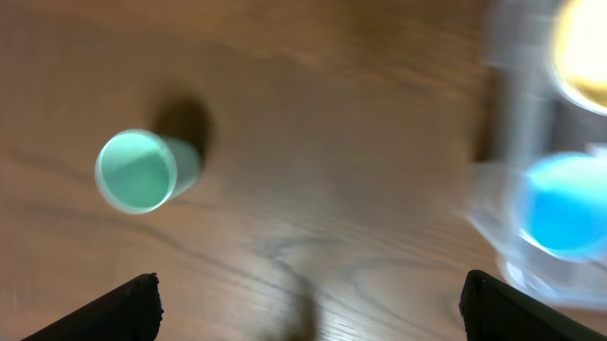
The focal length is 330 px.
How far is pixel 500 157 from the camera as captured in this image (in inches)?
13.43

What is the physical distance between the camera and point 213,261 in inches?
15.39

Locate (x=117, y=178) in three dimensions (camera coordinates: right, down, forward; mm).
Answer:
(-187, 8, 324)

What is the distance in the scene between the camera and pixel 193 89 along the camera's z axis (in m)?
0.38

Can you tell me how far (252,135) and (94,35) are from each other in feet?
0.74

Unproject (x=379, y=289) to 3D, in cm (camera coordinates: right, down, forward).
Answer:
(8.7, 13.6, 36.9)

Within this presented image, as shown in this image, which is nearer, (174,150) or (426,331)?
(174,150)

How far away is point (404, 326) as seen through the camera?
0.37 metres

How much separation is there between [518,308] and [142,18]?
1.439 feet

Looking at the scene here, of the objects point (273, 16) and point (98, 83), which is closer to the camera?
point (273, 16)

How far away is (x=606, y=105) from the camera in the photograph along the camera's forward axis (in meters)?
0.32

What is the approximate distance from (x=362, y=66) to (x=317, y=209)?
0.17 meters

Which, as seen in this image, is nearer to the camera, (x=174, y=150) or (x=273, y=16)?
(x=174, y=150)

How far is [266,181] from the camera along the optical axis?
37.4 cm

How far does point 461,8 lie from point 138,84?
368 mm

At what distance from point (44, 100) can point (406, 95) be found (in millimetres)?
436

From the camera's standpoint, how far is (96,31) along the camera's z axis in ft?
1.27

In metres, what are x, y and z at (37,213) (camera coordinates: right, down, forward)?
(-0.344, 0.056, 0.416)

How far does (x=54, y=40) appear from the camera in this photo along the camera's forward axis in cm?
39.3

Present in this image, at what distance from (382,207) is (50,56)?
0.44m

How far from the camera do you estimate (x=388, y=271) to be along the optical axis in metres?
0.37
